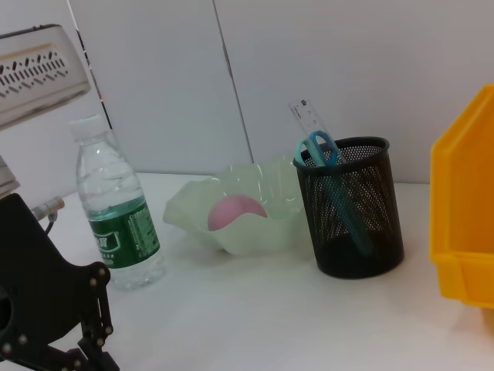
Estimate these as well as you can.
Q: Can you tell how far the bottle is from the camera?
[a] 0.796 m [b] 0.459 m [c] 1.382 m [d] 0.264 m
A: [b] 0.459 m
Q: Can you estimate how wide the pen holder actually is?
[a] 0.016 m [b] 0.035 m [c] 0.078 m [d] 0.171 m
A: [c] 0.078 m
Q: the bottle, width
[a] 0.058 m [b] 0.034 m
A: [a] 0.058 m
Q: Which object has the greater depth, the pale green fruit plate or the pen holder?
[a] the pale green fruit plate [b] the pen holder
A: [a] the pale green fruit plate
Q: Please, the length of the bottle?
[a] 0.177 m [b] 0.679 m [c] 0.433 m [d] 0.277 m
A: [a] 0.177 m
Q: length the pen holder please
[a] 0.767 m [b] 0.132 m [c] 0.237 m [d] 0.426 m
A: [b] 0.132 m
